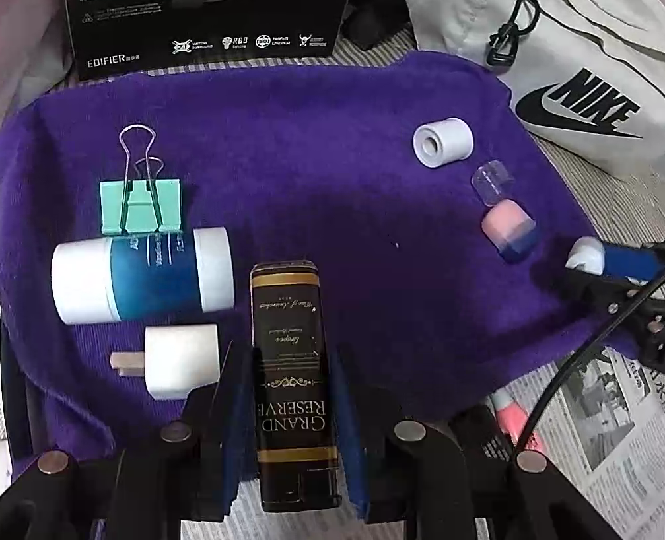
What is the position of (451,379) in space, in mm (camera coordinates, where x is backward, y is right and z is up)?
(-191, 60, -55)

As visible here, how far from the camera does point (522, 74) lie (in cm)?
27.4

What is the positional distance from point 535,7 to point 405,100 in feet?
0.439

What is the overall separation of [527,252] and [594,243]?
4.5 centimetres

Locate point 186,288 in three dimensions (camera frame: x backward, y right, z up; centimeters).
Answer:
(-15.0, -5.6, -0.7)

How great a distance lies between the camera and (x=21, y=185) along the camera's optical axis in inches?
5.82

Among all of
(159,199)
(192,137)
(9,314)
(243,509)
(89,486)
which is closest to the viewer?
(89,486)

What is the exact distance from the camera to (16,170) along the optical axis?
5.88 inches

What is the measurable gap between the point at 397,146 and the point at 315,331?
0.178 metres

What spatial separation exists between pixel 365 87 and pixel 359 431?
233 millimetres

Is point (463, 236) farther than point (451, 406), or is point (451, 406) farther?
point (463, 236)

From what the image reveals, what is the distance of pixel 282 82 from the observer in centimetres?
22.9

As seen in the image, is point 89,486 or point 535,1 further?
point 535,1

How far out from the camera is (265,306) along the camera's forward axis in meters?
0.125

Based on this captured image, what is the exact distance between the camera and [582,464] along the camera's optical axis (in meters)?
0.188

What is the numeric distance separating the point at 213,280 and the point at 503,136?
0.240 m

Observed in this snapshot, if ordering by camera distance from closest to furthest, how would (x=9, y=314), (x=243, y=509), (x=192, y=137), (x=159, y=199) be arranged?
1. (x=9, y=314)
2. (x=243, y=509)
3. (x=159, y=199)
4. (x=192, y=137)

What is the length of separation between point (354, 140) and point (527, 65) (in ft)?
0.529

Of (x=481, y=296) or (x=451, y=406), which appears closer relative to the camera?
(x=451, y=406)

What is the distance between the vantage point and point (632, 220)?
0.326 meters

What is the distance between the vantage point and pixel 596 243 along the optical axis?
199 millimetres

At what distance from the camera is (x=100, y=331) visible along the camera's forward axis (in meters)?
0.158

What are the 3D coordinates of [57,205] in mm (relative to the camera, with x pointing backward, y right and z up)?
(-171, -140, 32)
